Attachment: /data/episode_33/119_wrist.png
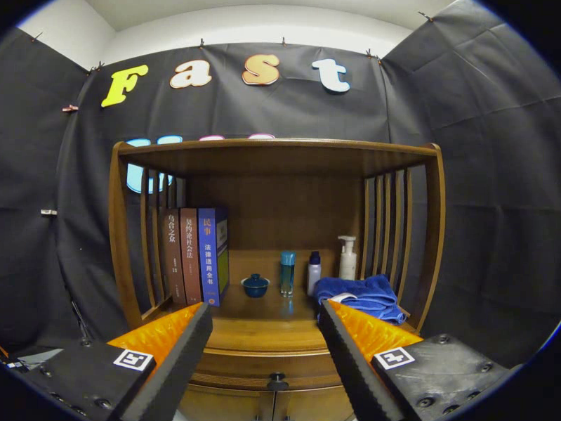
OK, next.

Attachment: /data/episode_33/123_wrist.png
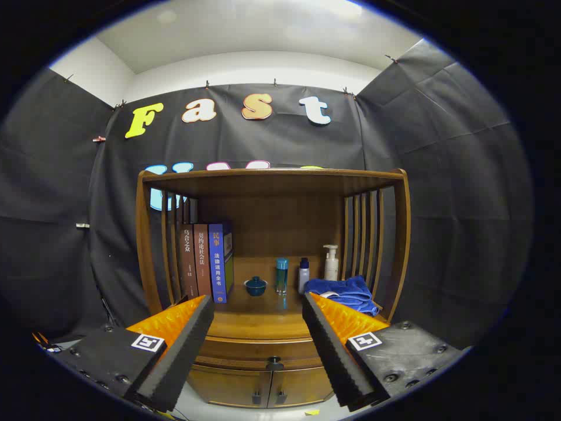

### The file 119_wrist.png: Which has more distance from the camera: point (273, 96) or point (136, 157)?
Point (273, 96)

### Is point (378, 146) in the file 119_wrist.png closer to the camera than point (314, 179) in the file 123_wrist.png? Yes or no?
Yes

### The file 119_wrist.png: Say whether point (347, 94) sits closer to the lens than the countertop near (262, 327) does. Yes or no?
No

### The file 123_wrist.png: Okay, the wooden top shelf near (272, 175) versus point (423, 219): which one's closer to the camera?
The wooden top shelf near (272, 175)

